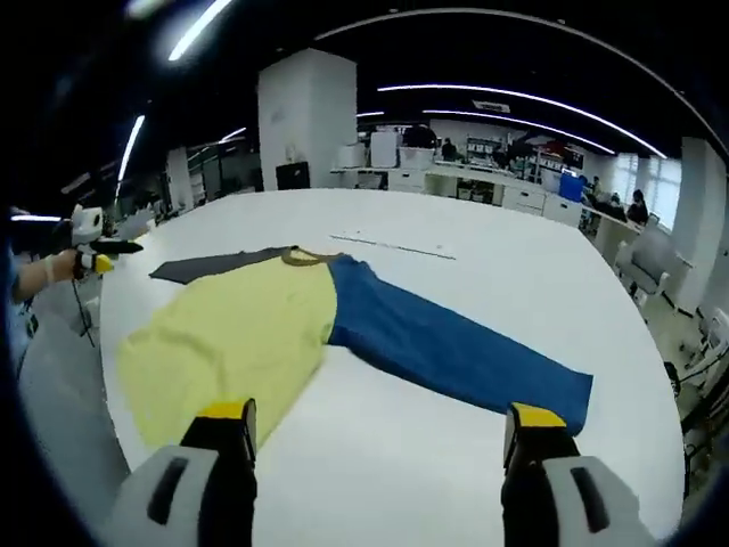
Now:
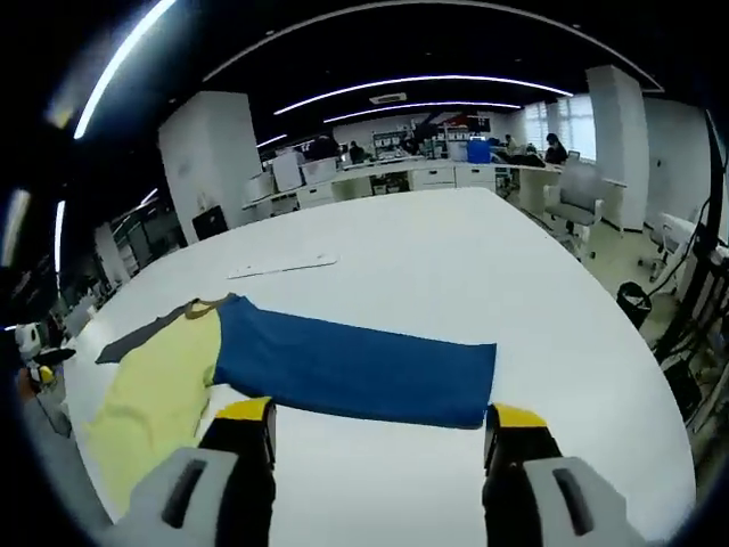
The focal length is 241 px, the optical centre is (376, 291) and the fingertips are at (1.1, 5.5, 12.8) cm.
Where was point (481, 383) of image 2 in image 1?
[580, 407]
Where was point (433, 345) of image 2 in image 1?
[547, 363]
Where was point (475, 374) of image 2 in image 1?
[576, 398]
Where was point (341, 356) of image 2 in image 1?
[474, 350]
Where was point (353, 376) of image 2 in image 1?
[486, 372]
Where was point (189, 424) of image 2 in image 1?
[290, 380]
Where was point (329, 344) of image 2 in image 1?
[462, 336]
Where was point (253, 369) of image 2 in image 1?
[380, 339]
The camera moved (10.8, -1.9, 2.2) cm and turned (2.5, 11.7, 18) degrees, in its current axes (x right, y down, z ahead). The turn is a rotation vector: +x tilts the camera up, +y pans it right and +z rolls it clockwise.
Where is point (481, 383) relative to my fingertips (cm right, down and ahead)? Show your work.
Match in image 1: (580, 407)
Lens distortion: too large to triangulate
Depth ≈ 17.3 cm
Right of the camera ≈ 8.5 cm
Down from the camera ≈ 7.5 cm
From the fingertips = (right, down, depth) − fingertips = (8.5, 7.5, 17.3) − (1.1, 5.5, 12.8) = (7.4, 2.0, 4.5) cm
Would the fingertips close on that exact spot? no
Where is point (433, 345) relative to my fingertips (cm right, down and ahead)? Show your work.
Match in image 1: (547, 363)
Lens distortion: too large to triangulate
Depth ≈ 22.3 cm
Right of the camera ≈ 5.5 cm
Down from the camera ≈ 5.3 cm
From the fingertips = (right, down, depth) − fingertips = (5.5, 5.3, 22.3) − (1.1, 5.5, 12.8) = (4.4, -0.2, 9.5) cm
Would the fingertips close on that exact spot? no
